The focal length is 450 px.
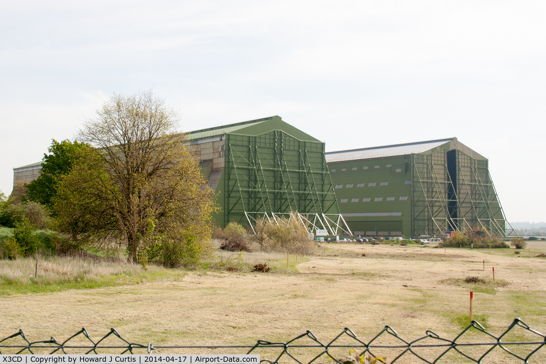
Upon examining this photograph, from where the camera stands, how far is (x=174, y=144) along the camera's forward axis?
28953 millimetres

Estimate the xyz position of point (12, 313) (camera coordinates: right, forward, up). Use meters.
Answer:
(-7.67, 13.14, -3.86)

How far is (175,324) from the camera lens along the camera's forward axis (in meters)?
12.1

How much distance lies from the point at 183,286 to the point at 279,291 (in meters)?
4.41

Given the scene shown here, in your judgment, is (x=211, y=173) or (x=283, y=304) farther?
(x=211, y=173)

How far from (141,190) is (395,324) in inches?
762

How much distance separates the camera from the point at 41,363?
12.5 ft

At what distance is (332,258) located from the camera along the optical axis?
4125 cm

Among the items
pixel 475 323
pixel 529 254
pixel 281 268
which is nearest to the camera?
pixel 475 323

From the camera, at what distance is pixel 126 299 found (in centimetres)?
1641

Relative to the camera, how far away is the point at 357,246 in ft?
207

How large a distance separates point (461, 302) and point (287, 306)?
266 inches

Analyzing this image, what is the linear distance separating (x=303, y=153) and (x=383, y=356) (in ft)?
210

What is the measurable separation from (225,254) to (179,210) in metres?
13.7

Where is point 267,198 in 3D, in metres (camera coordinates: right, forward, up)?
(-0.84, 67.38, -2.51)

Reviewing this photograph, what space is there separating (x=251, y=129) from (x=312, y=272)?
43.0 m

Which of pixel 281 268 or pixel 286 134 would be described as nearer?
pixel 281 268

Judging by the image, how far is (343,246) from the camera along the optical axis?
202 feet

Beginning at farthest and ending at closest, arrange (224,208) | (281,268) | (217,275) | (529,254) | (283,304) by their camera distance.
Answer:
(224,208) → (529,254) → (281,268) → (217,275) → (283,304)

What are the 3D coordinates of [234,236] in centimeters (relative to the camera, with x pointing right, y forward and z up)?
(-435, 5006, -607)

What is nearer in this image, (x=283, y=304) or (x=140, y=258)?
(x=283, y=304)

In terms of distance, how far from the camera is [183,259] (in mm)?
28375

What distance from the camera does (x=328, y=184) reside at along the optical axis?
74.9 metres
